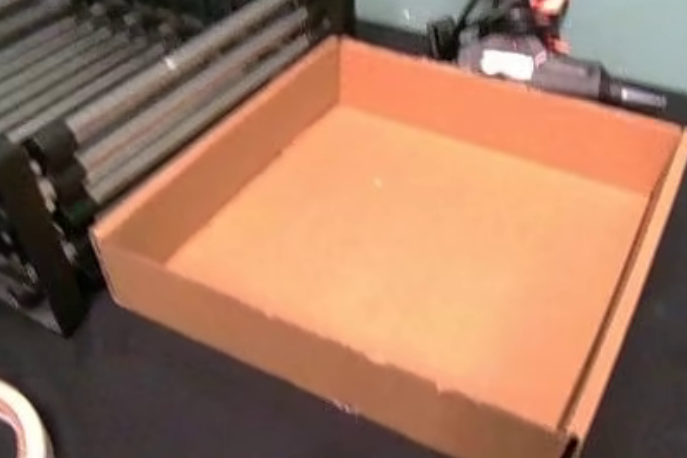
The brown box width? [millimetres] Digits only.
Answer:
201
